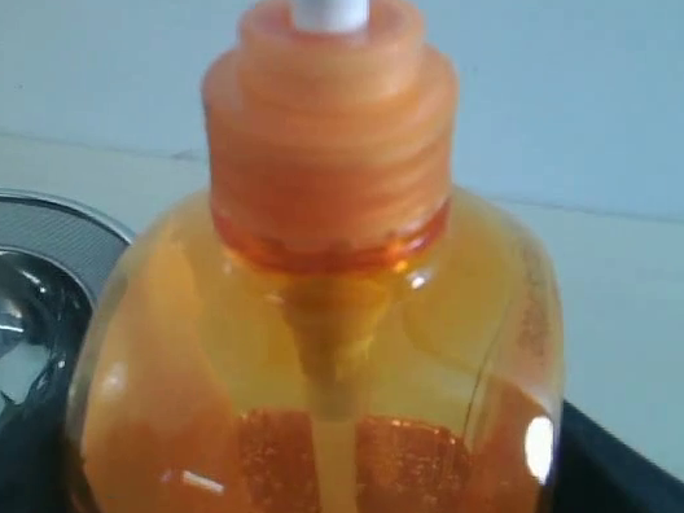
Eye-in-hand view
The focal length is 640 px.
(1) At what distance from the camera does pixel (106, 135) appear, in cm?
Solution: Close to 50.0 centimeters.
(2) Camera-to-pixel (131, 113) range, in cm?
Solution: 48.3 centimeters from the camera.
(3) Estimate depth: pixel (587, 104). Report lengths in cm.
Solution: Maybe 43.4 centimeters.
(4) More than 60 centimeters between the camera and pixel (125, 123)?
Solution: no
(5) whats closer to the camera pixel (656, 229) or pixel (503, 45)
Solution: Pixel (503, 45), it seems.
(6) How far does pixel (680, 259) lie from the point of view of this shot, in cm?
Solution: 45.0 centimeters, roughly.
